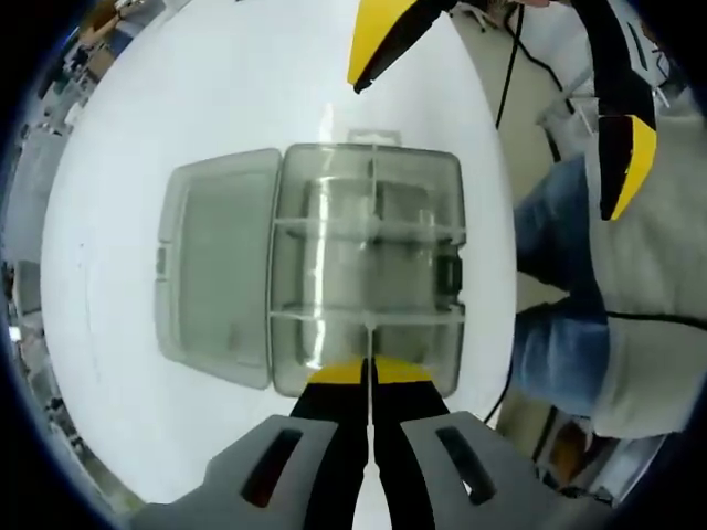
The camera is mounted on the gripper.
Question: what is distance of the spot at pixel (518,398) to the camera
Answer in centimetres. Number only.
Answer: 88.6

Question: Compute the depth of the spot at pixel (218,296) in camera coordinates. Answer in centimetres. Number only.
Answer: 15.8

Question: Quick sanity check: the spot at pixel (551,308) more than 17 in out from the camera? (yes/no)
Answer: no

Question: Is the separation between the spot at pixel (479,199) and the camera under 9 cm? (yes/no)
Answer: no

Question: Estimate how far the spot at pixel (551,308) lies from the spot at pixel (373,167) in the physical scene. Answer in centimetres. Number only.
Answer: 34.6

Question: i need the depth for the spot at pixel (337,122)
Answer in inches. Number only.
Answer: 7.5

